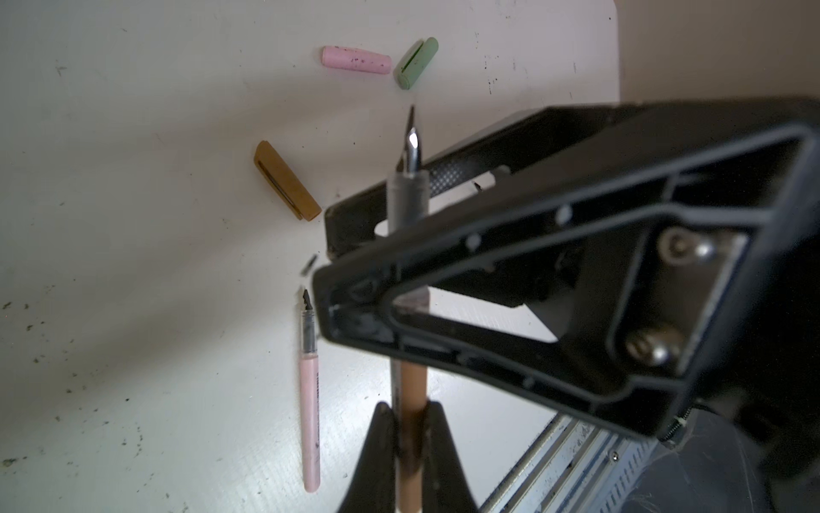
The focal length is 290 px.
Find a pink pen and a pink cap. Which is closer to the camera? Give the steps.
Pink pen: pixel (308, 358), depth ~ 19.2 cm
Pink cap: pixel (343, 57), depth ~ 23.0 cm
Compare the depths: 19.2 < 23.0
Closer: pink pen
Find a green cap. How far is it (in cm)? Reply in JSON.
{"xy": [411, 70], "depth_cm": 25.8}
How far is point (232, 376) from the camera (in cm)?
18.1
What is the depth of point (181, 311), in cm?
17.4
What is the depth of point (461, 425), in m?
0.248
